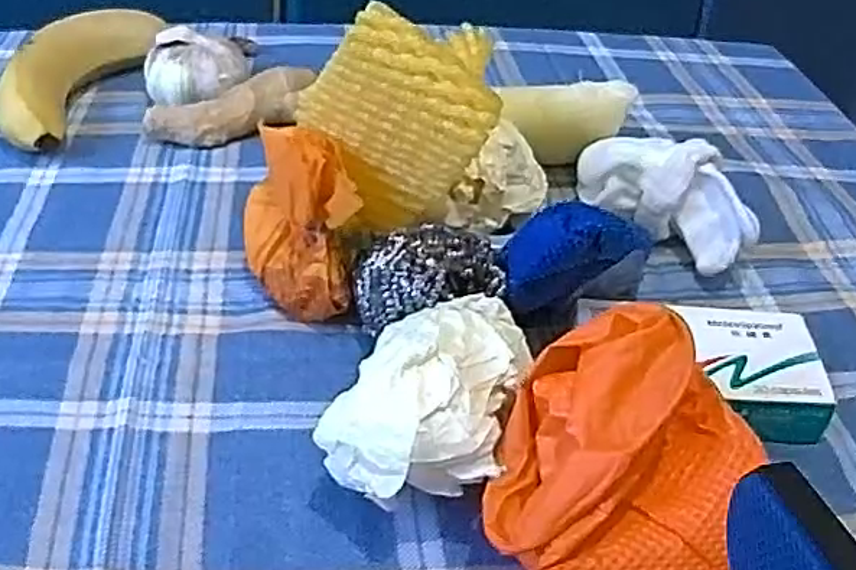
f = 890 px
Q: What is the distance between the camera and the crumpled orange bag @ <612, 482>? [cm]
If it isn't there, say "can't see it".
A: Around 20.0 centimeters
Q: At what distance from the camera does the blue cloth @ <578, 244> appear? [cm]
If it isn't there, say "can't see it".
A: Around 27.0 centimeters
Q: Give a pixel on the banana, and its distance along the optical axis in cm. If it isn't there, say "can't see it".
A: <55, 77>, 44.3 centimeters
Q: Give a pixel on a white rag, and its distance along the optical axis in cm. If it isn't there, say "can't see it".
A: <671, 186>, 35.4 centimeters
